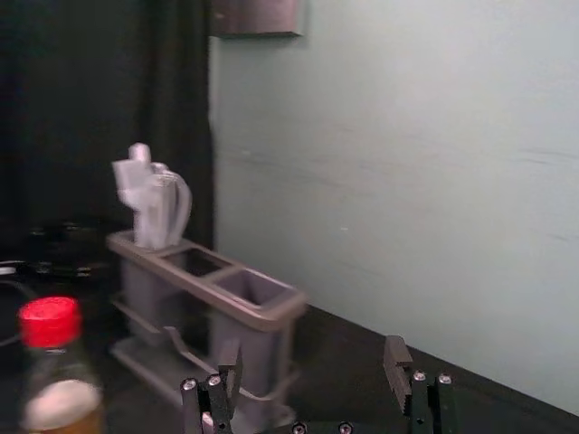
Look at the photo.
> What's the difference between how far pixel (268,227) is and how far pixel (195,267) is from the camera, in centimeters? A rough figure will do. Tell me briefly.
The depth gap between pixel (195,267) and the farther pixel (268,227) is 62 centimeters.
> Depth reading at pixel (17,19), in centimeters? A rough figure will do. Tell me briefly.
From the viewpoint of this photo, pixel (17,19) is 70 centimeters away.
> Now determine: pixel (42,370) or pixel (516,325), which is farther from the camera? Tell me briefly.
Given pixel (42,370) and pixel (516,325), the farther one from the lens is pixel (516,325).
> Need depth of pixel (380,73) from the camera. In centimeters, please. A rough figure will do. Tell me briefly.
The camera sees pixel (380,73) at a depth of 75 centimeters.
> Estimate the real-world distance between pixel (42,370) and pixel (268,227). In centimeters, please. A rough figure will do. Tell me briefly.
Between pixel (42,370) and pixel (268,227), the distance is 77 centimeters.
